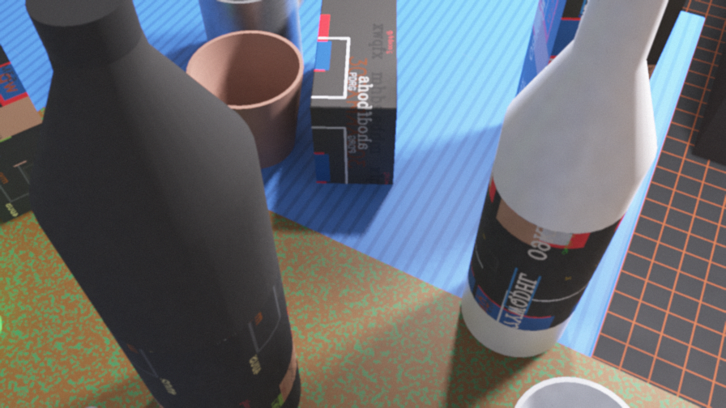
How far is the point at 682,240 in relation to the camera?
128.8 centimetres

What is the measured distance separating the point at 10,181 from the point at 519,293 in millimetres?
386

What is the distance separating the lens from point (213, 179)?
24.0cm

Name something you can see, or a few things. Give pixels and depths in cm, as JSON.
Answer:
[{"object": "bottle", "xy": [160, 213], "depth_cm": 23.1}, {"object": "cup", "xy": [254, 81], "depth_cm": 57.8}, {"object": "box", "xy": [355, 92], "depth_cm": 49.7}]

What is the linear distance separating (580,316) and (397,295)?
0.134m

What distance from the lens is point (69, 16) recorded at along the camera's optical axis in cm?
19.3

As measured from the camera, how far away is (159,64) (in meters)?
0.224

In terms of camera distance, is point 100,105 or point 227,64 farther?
point 227,64

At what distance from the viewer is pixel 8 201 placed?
51.9cm

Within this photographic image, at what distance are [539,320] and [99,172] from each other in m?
0.291

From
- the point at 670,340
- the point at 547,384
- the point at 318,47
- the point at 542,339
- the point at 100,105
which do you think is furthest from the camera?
the point at 670,340

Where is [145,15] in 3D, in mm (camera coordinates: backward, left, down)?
(-697, 228, -198)

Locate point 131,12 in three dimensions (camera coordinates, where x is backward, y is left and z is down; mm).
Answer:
(-204, 71, -59)

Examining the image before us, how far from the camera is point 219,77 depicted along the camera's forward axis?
560mm

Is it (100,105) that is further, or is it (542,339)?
(542,339)

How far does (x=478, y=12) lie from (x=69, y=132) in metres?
0.558

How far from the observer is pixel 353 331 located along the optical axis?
1.554 feet

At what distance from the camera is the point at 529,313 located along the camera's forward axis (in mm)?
412
